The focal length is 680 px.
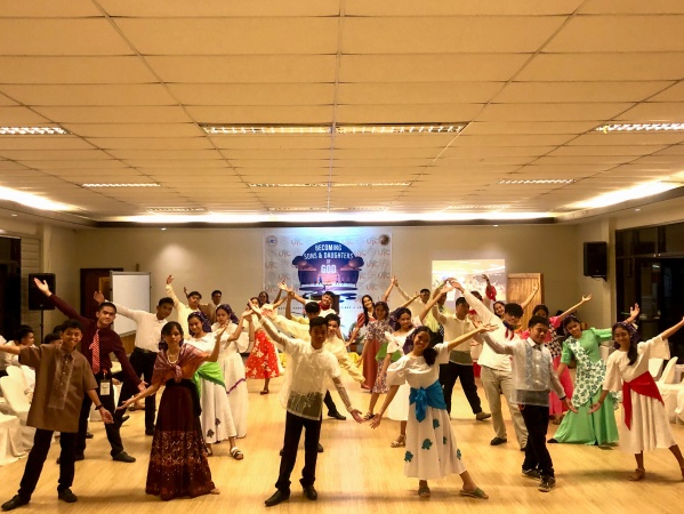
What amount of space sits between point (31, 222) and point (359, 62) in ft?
33.8

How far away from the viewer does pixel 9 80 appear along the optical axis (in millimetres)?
4185

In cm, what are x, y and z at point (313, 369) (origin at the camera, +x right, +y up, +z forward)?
(-21, -84, 509)

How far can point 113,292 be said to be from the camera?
12.1 meters

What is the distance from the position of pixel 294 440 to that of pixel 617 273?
388 inches

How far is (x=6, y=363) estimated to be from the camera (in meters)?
8.37

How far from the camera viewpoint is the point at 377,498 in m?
5.18

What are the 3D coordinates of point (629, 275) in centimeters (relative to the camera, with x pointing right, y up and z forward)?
(537, -35, 1274)

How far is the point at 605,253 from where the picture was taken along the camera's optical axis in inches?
508

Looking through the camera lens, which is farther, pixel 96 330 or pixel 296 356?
pixel 96 330

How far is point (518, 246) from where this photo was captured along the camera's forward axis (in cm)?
1494

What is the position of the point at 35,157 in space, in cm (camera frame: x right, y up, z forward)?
(-303, 99, 676)

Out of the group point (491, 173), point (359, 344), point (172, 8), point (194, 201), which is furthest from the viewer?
point (359, 344)

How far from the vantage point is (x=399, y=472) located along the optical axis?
5898 mm

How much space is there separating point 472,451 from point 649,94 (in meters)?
3.68

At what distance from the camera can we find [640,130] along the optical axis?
5.85 m

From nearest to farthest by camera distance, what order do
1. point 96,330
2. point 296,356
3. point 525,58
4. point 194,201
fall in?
point 525,58 → point 296,356 → point 96,330 → point 194,201

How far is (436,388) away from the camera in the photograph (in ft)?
16.9

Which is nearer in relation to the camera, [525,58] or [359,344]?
[525,58]

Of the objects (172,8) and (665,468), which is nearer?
(172,8)

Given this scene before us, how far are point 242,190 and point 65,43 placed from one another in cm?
605

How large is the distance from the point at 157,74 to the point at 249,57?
0.67 m

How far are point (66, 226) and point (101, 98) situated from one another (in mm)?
10148
